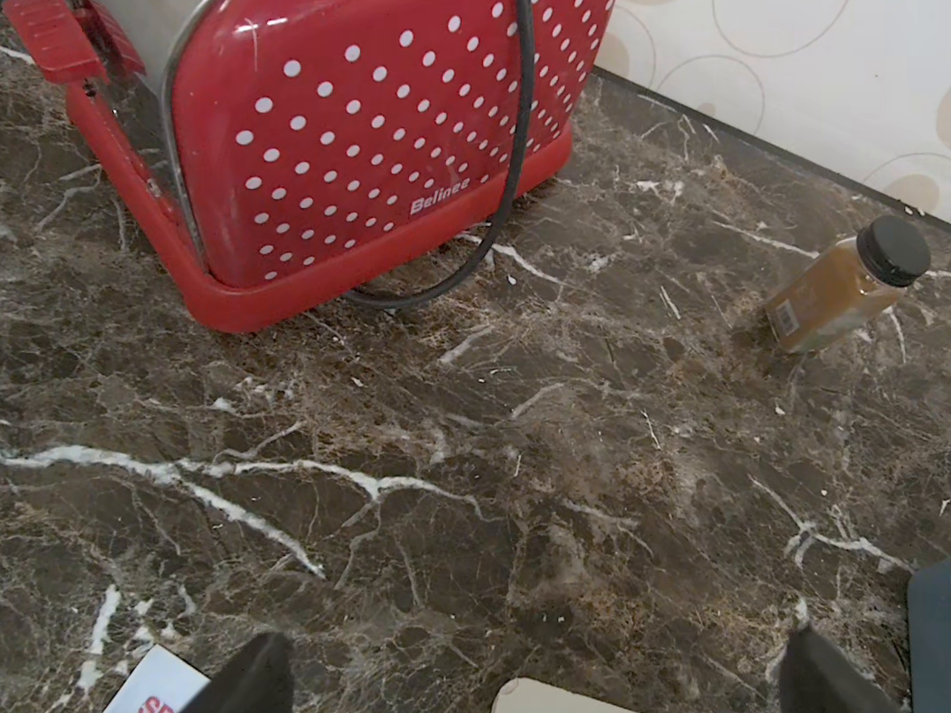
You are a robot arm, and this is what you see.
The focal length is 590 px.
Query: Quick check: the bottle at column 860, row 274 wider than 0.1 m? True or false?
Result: false
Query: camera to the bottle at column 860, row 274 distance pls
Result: 0.372 m
